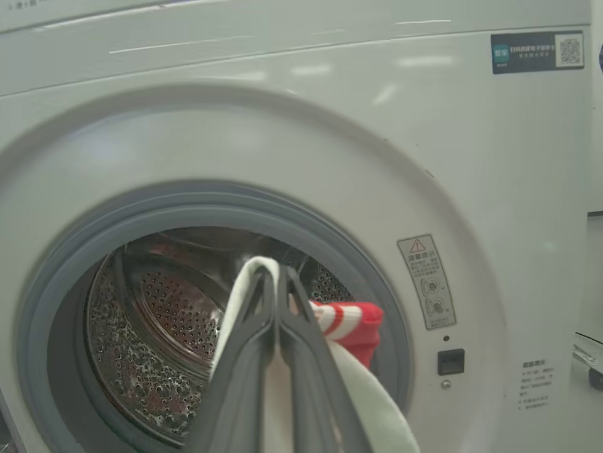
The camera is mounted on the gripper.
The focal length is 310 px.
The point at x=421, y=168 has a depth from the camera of 23.7 centimetres.
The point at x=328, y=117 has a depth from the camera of 22.4 centimetres.
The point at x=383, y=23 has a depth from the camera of 20.6 centimetres.
